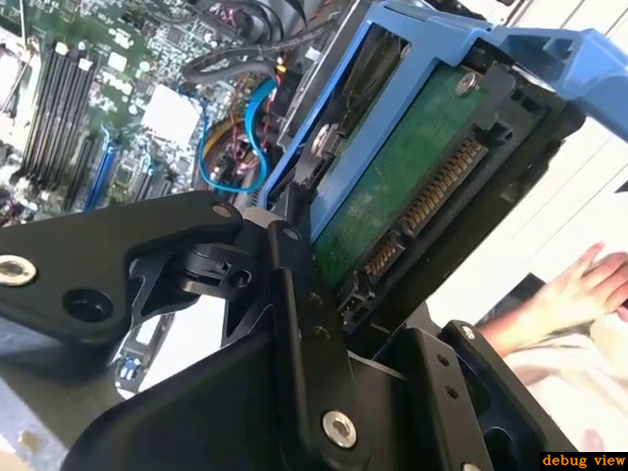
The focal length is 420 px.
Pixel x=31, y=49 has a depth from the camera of 0.366 metres.
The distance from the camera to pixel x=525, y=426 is 0.093 metres.
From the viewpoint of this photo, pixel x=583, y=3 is 0.360 metres away.
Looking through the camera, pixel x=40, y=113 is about 0.394 metres away.
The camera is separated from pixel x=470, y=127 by 0.092 metres.
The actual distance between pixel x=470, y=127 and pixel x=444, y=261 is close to 0.031 metres.
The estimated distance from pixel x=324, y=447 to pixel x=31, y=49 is 0.440 metres.
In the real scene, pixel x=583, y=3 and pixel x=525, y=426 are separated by 0.405 metres, point to point.
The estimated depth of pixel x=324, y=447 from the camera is 0.061 metres.
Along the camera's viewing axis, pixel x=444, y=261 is 0.100 metres out.
